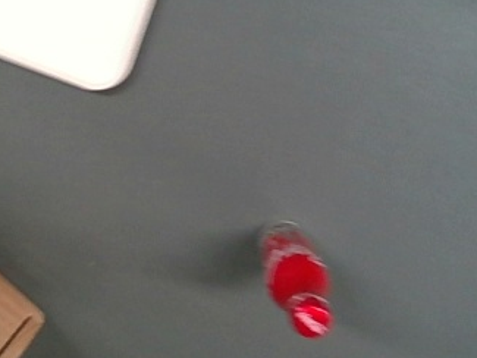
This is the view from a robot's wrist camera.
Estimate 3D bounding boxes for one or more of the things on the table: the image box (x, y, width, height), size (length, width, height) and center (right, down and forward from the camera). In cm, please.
- red bottle: [261, 222, 72, 115], [4.6, 4.1, 18.5], [4.7, 8.0, 51.1] cm

